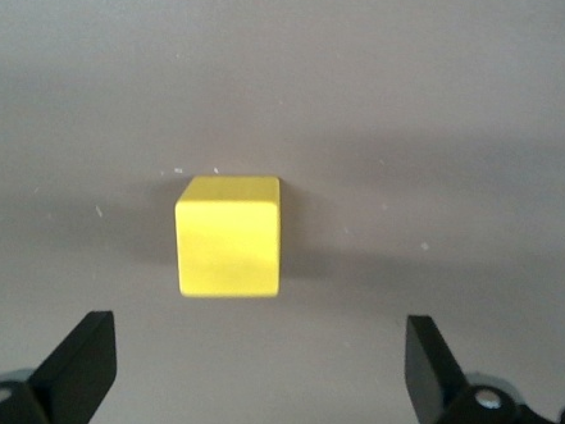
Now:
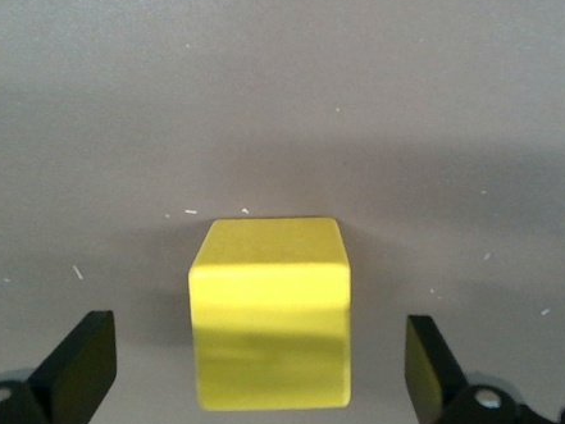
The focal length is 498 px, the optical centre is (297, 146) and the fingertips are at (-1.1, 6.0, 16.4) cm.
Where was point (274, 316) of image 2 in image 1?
[230, 234]
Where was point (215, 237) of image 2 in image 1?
[194, 187]
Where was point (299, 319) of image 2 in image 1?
[246, 237]
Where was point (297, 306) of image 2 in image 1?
[245, 229]
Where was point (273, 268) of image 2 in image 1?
[229, 204]
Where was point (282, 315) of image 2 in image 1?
[236, 235]
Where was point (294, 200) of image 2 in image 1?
[250, 164]
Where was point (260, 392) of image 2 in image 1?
[221, 282]
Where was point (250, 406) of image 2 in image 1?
[214, 291]
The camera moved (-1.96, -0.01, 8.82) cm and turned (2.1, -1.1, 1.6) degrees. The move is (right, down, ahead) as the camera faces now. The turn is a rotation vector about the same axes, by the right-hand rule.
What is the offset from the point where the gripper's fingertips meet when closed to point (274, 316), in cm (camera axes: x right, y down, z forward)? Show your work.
Same point in image 1: (230, 234)
Lens distortion: small
With the camera's turn undone = (230, 234) rotated by (-2.1, 1.1, -1.6) degrees = (242, 254)
Shift in y = 254 - 316 = -62 px
Pixels from centre = 254 - 146 = 108 px
Depth = (focal length × move down - pixels from centre × move ahead) / shift = (498 × (-0.01) - 108 × 8.82) / (-62) = (-4.98 - 952.56) / (-62) = -957.54 / (-62) = 15.4 cm
Right of the camera = (x - centre x) × depth / focal length = (274 - 297) × 15.4 / 498 = -0.7 cm
Down from the camera = (y - centre y) × depth / focal length = (316 - 146) × 15.4 / 498 = 5.3 cm
Offset = (right, down, depth) - fingertips = (-0.7, 5.3, 15.4) - (-1.1, 6.0, 16.4) = (0.4, -0.7, -1.0) cm
Is that point where the fingertips would close? yes
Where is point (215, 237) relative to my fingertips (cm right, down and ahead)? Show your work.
Same point in image 1: (194, 187)
Lens distortion: small
With the camera's turn undone = (194, 187) rotated by (-2.1, 1.1, -1.6) degrees = (205, 208)
Shift in y = 208 - 237 = -29 px
Pixels from centre = 208 - 146 = 62 px
Depth = (focal length × move down - pixels from centre × move ahead) / shift = (498 × (-0.01) - 62 × 8.82) / (-29) = (-4.98 - 546.84) / (-29) = -551.82 / (-29) = 19.0 cm
Right of the camera = (x - centre x) × depth / focal length = (215 - 297) × 19.0 / 498 = -3.1 cm
Down from the camera = (y - centre y) × depth / focal length = (237 - 146) × 19.0 / 498 = 3.5 cm
Offset = (right, down, depth) - fingertips = (-3.1, 3.5, 19.0) - (-1.1, 6.0, 16.4) = (-2.0, -2.5, 2.6) cm
Is that point where the fingertips would close? no
